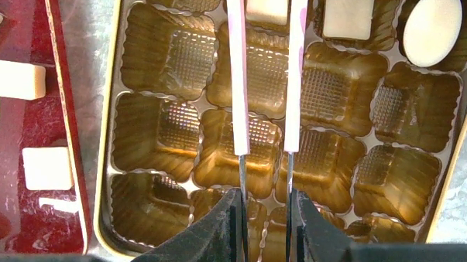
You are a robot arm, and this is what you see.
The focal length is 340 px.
i need the depth for the gold tin at pixel (386, 108)
(in centimeters) Somewhere near 21.5 cm.
How far forward of the tool tip is the red tray at pixel (22, 228), along the tool axis, in centimeters? 3.0 cm more.
Find the left/right offset of the red tray at pixel (22, 228) relative to the tips of the gripper. (in centimeters) Something like 17.9 cm to the left.
Does the gold tin at pixel (386, 108) lie left or right of the jaws? Pretty sure it's right.
